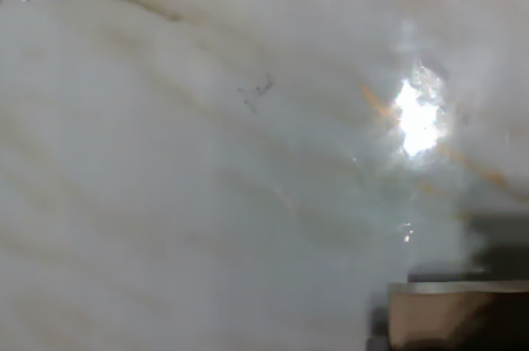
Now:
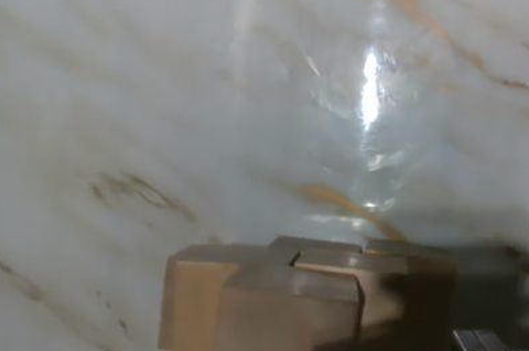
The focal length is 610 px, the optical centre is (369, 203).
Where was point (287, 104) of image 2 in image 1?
[269, 261]
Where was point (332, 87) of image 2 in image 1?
[320, 233]
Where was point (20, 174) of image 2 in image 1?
out of view
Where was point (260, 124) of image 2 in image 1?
[240, 290]
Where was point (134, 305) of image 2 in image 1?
out of view
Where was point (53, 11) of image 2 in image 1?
out of view
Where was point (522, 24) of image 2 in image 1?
out of view
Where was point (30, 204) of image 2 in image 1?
out of view
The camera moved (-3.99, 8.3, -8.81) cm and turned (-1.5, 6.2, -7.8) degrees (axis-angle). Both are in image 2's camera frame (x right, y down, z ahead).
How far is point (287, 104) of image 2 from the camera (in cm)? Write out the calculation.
Same point in image 1: (269, 261)
Lens distortion: small
Corrected for the turn = (269, 261) rotated by (1.5, -6.2, 7.8) degrees = (194, 227)
Parallax in y = 227 - 104 = 123 px
Pixels from centre = 227 - 203 = 24 px
Depth = (focal length * move down - pixels from centre * move ahead) / parallax = (610 * 8.3 - 24 * (-8.81)) / 123 = (5063 - (-211.44)) / 123 = 5274.44 / 123 = 42.9 cm
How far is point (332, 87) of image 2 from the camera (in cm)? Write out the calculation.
Same point in image 1: (320, 233)
Lens distortion: small
Corrected for the turn = (320, 233) rotated by (1.5, -6.2, 7.8) degrees = (250, 206)
Parallax in y = 206 - 87 = 119 px
Pixels from centre = 206 - 203 = 3 px
Depth = (focal length * move down - pixels from centre * move ahead) / parallax = (610 * 8.3 - 3 * (-8.81)) / 119 = (5063 - (-26.43)) / 119 = 5089.43 / 119 = 42.8 cm
